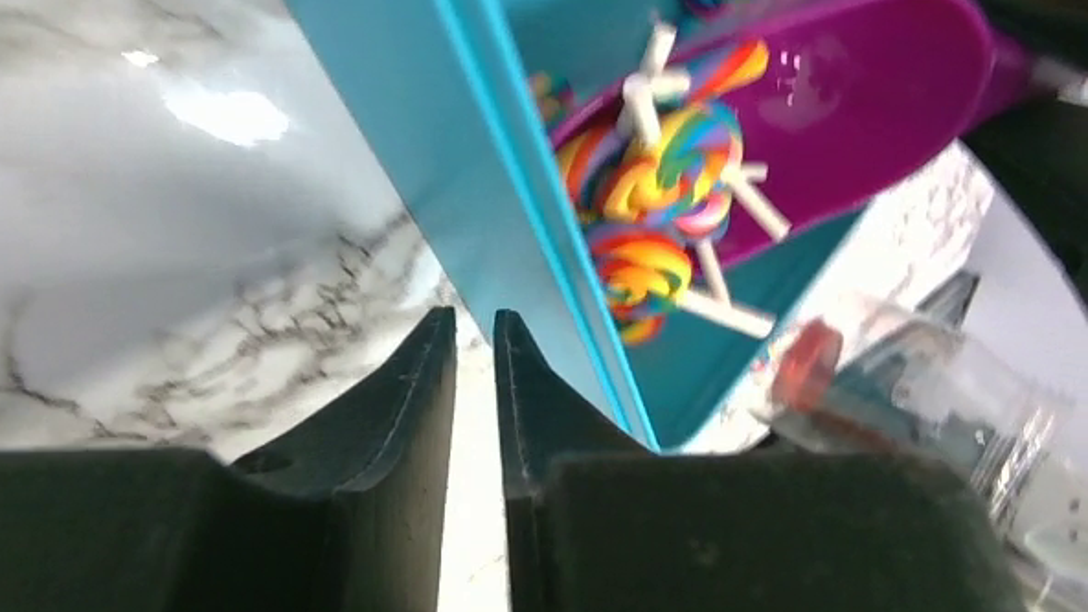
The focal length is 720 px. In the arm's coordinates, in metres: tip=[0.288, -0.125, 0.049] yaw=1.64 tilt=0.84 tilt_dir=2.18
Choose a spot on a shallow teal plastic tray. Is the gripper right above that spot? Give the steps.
Shallow teal plastic tray: pixel (372, 4)
Spot straight below the gripper: (375, 262)
Error right in the image ≈ -0.020 m
Error up in the image ≈ 0.067 m
Image right, in the arm's axes = (cos(yaw), sin(yaw)) = (cos(1.64), sin(1.64)) = (-0.069, 0.998)
Image up, in the arm's axes = (-sin(yaw), cos(yaw)) = (-0.998, -0.069)
Move = error right × image right + error up × image up = -0.020 × (-0.069, 0.998) + 0.067 × (-0.998, -0.069) = (-0.065, -0.025) m
New position = tip + move = (0.288, -0.125) + (-0.065, -0.025) = (0.223, -0.150) m
Distance to move = √((-0.065)² + (-0.025)²) = 0.070 m
Lined up (within 0.02 m)? 0.070 ≥ 0.02, so no
